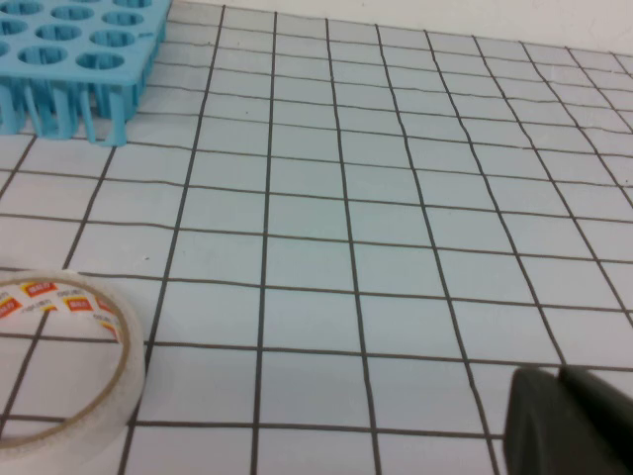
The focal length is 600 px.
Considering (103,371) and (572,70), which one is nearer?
(103,371)

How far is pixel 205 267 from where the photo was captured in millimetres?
302

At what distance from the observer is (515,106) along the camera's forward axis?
0.484 metres

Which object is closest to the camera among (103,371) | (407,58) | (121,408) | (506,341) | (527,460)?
(527,460)

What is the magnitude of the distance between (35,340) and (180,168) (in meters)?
0.142

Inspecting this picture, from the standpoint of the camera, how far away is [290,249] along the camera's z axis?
0.320 meters

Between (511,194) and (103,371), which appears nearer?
(103,371)

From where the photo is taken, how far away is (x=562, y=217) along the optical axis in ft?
1.238

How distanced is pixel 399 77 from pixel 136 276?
11.81 inches

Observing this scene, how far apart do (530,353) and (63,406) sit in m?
0.209

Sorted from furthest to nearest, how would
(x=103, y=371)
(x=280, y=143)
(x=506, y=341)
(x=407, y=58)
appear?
1. (x=407, y=58)
2. (x=280, y=143)
3. (x=506, y=341)
4. (x=103, y=371)

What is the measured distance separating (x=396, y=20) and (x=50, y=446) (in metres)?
0.498

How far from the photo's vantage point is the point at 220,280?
29.7 centimetres

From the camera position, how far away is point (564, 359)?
0.289 metres

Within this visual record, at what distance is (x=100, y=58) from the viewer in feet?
1.170

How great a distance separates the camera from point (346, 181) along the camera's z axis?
0.375m

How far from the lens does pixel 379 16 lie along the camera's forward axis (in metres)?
0.572

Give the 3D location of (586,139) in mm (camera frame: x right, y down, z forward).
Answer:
(210, -81, 458)

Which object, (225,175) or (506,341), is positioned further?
(225,175)

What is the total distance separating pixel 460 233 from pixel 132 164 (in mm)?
199

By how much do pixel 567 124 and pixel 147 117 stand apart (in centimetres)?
31.8

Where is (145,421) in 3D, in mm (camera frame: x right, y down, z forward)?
(-64, 69, 236)

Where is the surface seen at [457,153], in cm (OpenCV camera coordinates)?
(10.3, -6.4, 41.8)
